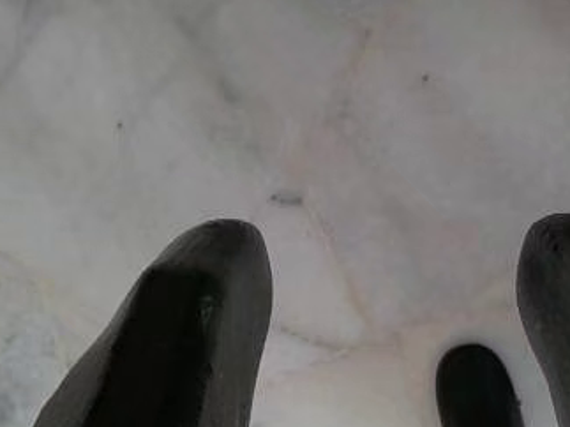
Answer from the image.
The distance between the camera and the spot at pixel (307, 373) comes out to 69.0 centimetres.
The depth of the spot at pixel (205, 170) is 74.3 centimetres.
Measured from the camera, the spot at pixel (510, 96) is 69.2 centimetres away.
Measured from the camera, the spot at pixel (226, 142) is 74.2 centimetres away.
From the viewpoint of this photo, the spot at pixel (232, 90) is 74.9 centimetres away.
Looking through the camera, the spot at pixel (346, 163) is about 71.5 centimetres away.
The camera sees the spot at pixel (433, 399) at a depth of 66.4 centimetres.
